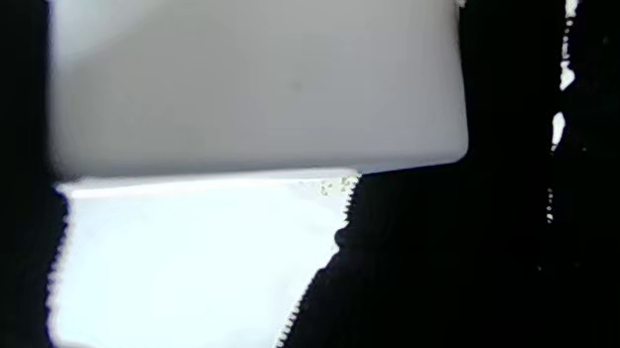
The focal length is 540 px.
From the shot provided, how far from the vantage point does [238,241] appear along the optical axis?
2.702ft

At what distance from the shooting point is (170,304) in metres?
0.866

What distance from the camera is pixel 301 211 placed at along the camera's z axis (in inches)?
30.51

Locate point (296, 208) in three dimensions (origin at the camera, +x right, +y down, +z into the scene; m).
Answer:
(-0.014, 0.046, 0.780)

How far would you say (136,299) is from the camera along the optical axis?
0.902 meters

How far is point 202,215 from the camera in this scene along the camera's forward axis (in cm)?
87.0

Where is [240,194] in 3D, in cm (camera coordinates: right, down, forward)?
(-9.4, 2.7, 84.0)

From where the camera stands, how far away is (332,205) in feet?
2.453

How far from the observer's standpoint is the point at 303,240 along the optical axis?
0.763 metres

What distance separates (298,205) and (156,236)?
0.254 meters

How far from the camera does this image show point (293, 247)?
2.522ft

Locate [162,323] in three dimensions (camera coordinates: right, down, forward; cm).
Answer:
(-19.9, 20.8, 86.5)

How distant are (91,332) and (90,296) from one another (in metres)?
0.053

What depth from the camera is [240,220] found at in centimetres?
83.0
